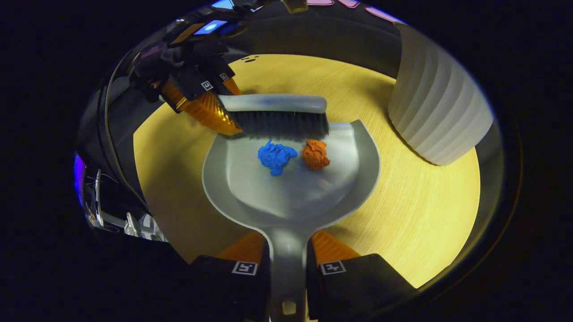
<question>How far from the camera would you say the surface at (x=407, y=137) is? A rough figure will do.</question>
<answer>16 cm</answer>
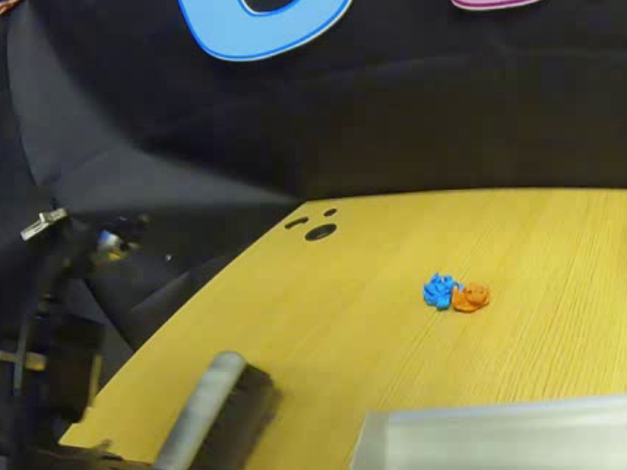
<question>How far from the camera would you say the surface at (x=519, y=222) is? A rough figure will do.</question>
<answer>54 cm</answer>
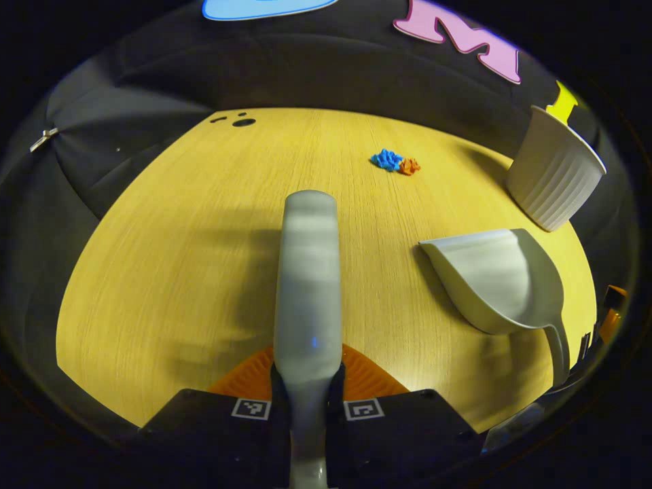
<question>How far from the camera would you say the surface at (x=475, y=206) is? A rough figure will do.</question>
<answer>28 cm</answer>
